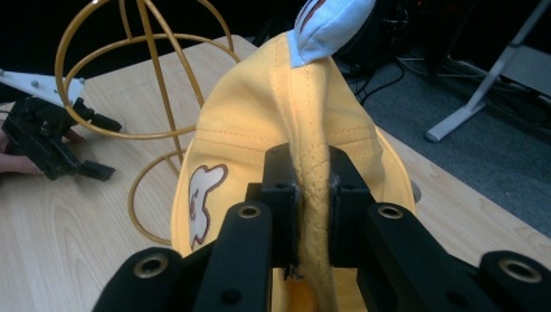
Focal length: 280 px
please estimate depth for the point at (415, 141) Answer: 1.35 metres
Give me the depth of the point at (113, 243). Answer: 0.34 metres
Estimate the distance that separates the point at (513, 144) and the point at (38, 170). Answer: 1.78 metres
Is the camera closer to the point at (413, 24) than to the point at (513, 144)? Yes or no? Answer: no
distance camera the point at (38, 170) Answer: 0.36 metres
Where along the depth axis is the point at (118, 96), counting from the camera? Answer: 0.53 metres
